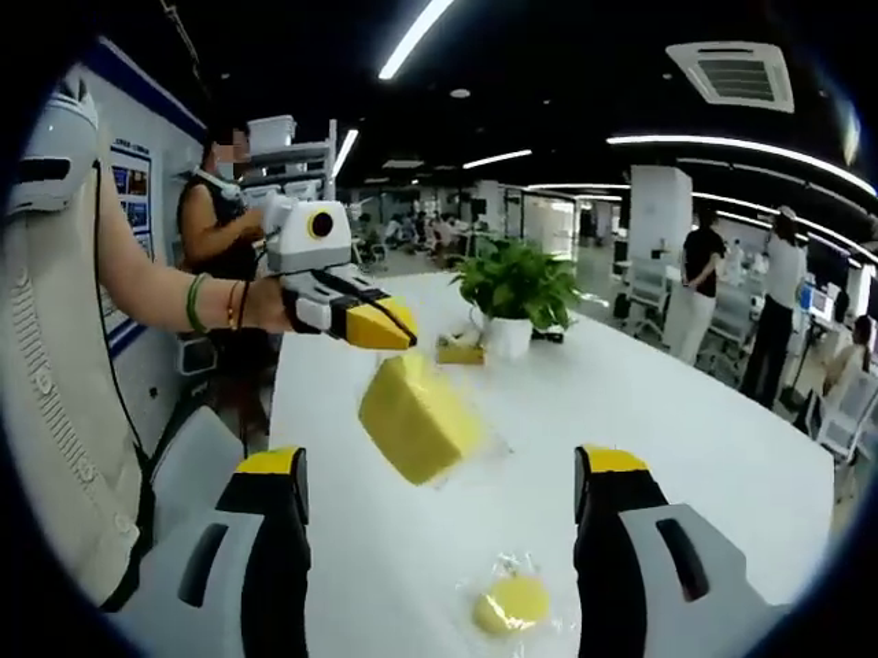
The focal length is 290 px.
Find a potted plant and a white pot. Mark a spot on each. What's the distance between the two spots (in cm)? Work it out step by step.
Potted plant: at (523, 288), depth ≈ 72.2 cm
White pot: at (508, 336), depth ≈ 78.6 cm
Gap in the image plane ≈ 12.9 cm
Depth gap = 78.6 - 72.2 = 6.4 cm
Total distance = sqrt(gap in the image plane^2 + depth gap^2) = sqrt(12.9^2 + 6.4^2) = 14.4 cm
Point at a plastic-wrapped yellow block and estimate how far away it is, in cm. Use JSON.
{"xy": [416, 418], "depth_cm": 18.7}
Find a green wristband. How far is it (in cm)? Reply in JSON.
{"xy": [196, 325], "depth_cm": 25.5}
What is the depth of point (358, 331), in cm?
19.7
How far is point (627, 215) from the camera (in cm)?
431.5
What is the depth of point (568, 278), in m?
0.730
